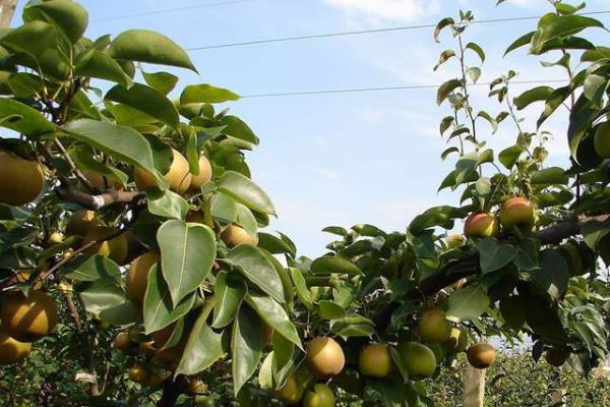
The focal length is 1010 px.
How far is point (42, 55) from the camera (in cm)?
131.4
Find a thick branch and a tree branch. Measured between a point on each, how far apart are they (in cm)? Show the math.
Thick branch: pixel (473, 264), depth ≈ 194.4 cm
Tree branch: pixel (98, 198), depth ≈ 140.0 cm
Difference across the image ≈ 62.5 cm
Depth difference = 194.4 − 140.0 = 54.4 cm
Distance = √(difference across the image² + depth difference²) = √(62.5² + 54.4²) = 82.9 cm
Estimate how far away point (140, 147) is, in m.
1.296
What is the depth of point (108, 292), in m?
1.535
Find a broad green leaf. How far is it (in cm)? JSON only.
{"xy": [115, 142], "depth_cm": 129.0}
